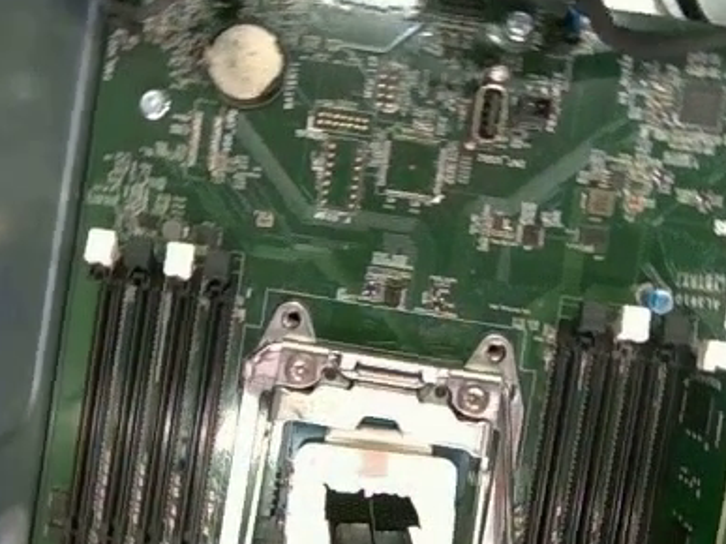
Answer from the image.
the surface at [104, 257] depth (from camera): 7.4 inches
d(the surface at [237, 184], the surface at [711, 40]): 5.2 inches
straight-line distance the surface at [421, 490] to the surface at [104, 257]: 4.1 inches
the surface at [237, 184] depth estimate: 8.0 inches
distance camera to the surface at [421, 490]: 7.9 inches
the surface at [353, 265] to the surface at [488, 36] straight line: 2.9 inches
